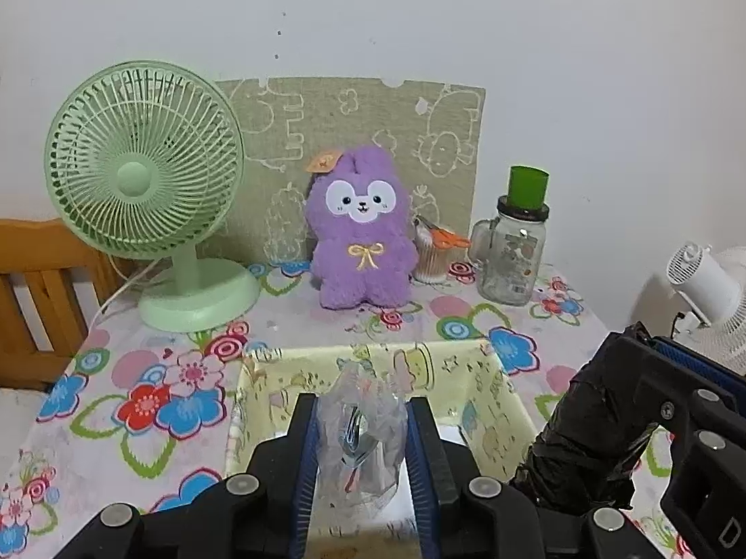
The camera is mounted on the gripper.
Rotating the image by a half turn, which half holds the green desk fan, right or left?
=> right
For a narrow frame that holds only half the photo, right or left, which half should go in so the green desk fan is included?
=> left
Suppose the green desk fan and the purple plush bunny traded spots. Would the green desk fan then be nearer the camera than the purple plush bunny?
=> no
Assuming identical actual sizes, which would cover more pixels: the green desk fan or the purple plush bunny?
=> the green desk fan
